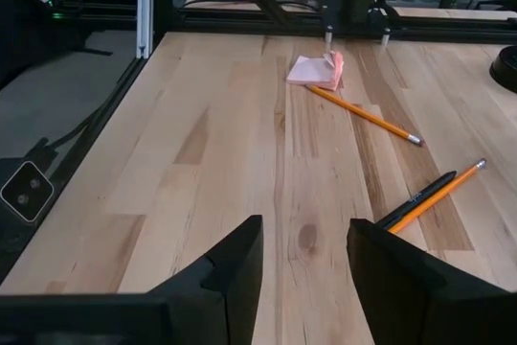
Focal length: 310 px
TCP approach offset of the thin black pen seen at (417, 200): 7.2 inches.
the thin black pen seen at (417, 200) lateral side vs the fingertips: Right.
